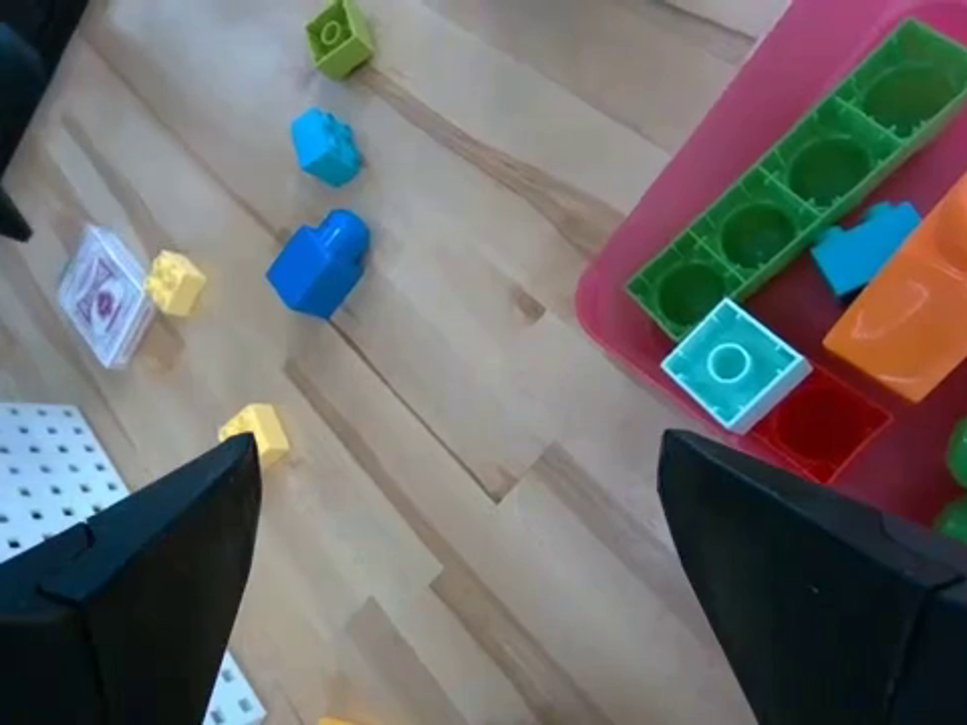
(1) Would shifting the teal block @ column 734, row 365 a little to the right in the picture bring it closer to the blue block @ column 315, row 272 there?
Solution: no
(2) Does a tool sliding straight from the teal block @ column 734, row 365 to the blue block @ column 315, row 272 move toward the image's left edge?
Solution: yes
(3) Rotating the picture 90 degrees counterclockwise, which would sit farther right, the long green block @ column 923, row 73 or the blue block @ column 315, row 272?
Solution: the blue block
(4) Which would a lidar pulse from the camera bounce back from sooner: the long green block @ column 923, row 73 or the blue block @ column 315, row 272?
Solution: the long green block
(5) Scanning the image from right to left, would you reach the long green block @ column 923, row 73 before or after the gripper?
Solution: before
